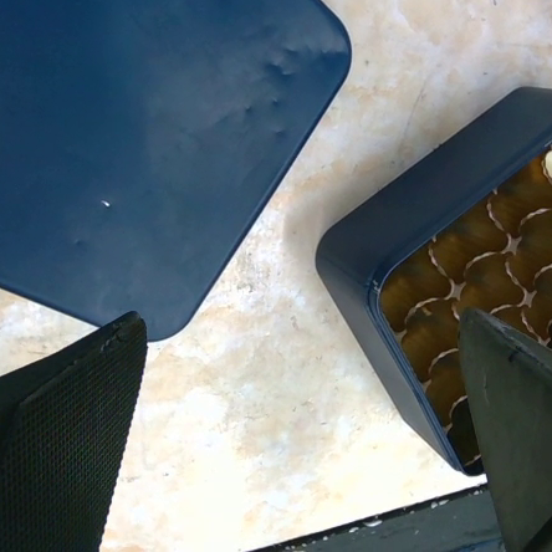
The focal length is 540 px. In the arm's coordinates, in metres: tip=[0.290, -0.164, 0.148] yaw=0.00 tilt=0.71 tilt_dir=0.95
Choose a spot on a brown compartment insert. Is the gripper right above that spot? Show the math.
Brown compartment insert: pixel (529, 260)
Going straight down, the gripper lands at: (183, 223)
Gap right in the image ≈ 0.202 m
Gap up in the image ≈ -0.039 m
Image right, in the arm's axes = (cos(yaw), sin(yaw)) = (cos(0.00), sin(0.00)) = (1.000, 0.000)
Image up, in the arm's axes = (-sin(yaw), cos(yaw)) = (0.000, 1.000)
Move = gap right × image right + gap up × image up = 0.202 × (1.000, 0.000) + (-0.039) × (0.000, 1.000) = (0.202, -0.039) m
Target = tip + move = (0.290, -0.164) + (0.202, -0.039) = (0.492, -0.203) m
Length of the move = √(0.202² + (-0.039)²) = 0.206 m
Lined up (within 0.02 m)? 0.206 ≥ 0.02, so no
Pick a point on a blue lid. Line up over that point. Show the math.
Blue lid: pixel (42, 113)
Going straight down, the gripper lands at: (183, 223)
Gap right in the image ≈ -0.054 m
Gap up in the image ≈ 0.052 m
Image right, in the arm's axes = (cos(yaw), sin(yaw)) = (cos(0.00), sin(0.00)) = (1.000, 0.000)
Image up, in the arm's axes = (-sin(yaw), cos(yaw)) = (0.000, 1.000)
Move = gap right × image right + gap up × image up = -0.054 × (1.000, 0.000) + 0.052 × (0.000, 1.000) = (-0.054, 0.052) m
Target = tip + move = (0.290, -0.164) + (-0.054, 0.052) = (0.236, -0.112) m
Length of the move = √((-0.054)² + 0.052²) = 0.075 m
Already lined up (within 0.02 m)? 0.075 ≥ 0.02, so no
